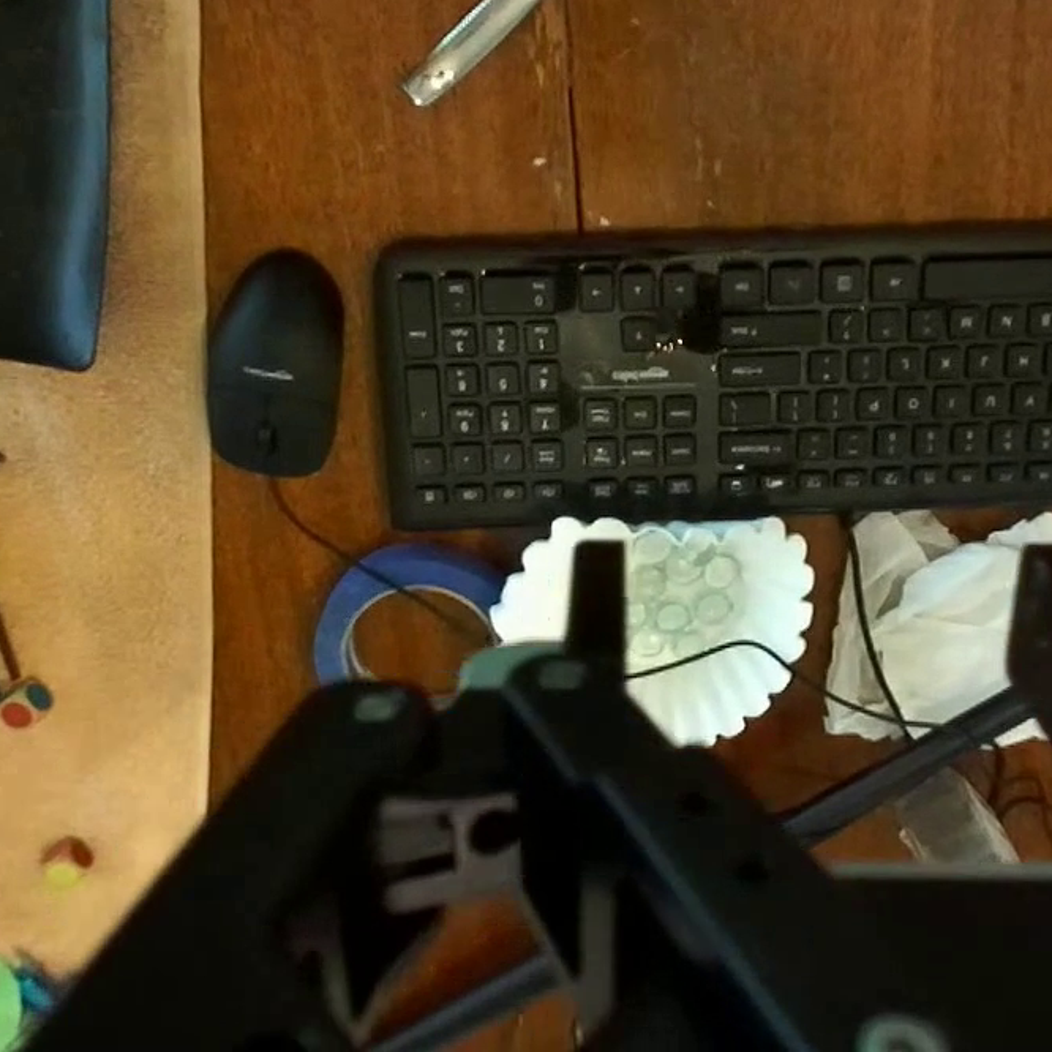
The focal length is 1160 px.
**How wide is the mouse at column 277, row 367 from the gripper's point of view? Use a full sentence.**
The physical width of the mouse at column 277, row 367 comes out to 6.1 centimetres.

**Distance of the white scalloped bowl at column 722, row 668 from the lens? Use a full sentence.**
The z-distance from the camera to the white scalloped bowl at column 722, row 668 is 57.3 centimetres.

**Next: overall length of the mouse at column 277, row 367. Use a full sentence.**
Judging from the image, the mouse at column 277, row 367 is about 10.6 centimetres long.

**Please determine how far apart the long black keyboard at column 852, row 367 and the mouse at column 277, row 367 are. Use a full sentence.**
From the long black keyboard at column 852, row 367 to the mouse at column 277, row 367 it is 26.8 centimetres.

